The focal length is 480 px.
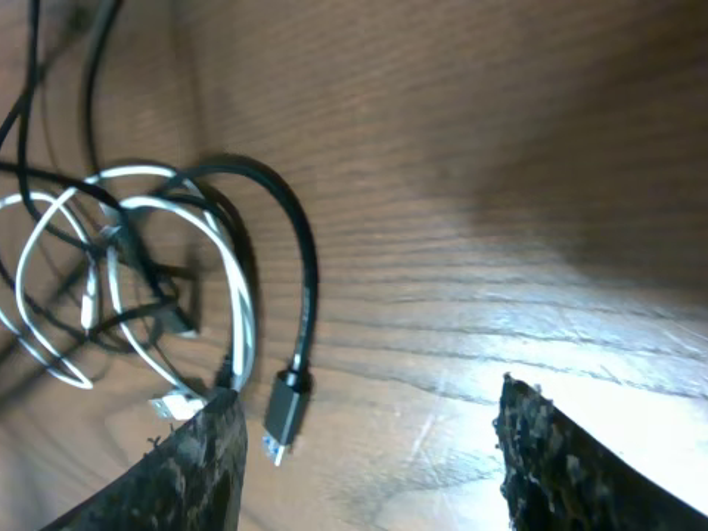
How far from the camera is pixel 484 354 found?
0.475 ft

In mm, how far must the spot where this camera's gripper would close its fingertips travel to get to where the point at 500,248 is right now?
71

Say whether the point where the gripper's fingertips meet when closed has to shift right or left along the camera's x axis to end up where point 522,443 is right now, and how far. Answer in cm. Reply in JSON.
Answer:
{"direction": "right", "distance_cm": 2.7}

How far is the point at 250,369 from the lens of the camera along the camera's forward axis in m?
0.206

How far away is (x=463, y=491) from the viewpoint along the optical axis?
0.156m

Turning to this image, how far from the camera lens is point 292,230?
18.0 centimetres

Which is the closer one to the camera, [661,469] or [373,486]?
[661,469]

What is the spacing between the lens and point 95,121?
0.243 metres

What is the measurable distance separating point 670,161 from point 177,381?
22.1cm

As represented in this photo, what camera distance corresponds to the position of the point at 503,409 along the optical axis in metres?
0.093

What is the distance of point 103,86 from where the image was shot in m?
0.234

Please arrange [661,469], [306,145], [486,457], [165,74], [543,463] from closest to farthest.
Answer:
[543,463]
[661,469]
[486,457]
[306,145]
[165,74]

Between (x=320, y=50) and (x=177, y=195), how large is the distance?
9.4 cm

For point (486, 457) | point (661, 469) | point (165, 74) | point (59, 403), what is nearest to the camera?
point (661, 469)

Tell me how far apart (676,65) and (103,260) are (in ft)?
0.861

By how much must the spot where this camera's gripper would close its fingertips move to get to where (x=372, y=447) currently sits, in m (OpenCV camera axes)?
(0.006, 0.032, 0.080)

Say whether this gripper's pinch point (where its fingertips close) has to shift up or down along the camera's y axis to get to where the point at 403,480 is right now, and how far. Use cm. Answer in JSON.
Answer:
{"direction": "down", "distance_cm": 4.2}

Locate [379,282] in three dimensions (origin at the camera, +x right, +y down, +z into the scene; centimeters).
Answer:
(0.9, 0.6, 16.2)

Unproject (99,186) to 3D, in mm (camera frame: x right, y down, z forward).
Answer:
(-133, -41, 250)

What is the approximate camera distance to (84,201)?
26.1 cm

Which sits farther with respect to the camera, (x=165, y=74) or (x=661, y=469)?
(x=165, y=74)

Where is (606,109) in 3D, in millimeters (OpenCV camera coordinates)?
(62, -38, 116)

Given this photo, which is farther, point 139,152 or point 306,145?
point 139,152

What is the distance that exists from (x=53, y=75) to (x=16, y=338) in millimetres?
195

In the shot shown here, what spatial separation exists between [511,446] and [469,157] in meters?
0.083

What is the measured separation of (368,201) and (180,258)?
0.349 feet

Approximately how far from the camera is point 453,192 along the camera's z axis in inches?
5.59
